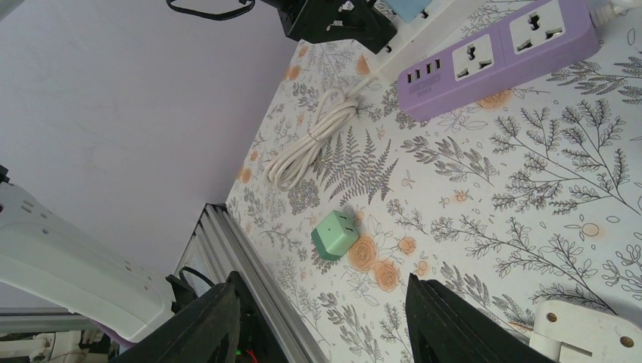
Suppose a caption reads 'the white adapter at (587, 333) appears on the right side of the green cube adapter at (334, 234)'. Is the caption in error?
no
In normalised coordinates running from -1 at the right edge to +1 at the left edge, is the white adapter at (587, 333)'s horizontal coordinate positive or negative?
negative
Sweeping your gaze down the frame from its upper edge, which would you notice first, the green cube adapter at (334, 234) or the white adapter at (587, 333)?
the green cube adapter
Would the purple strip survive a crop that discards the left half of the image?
yes
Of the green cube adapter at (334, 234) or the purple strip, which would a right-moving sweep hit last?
the purple strip
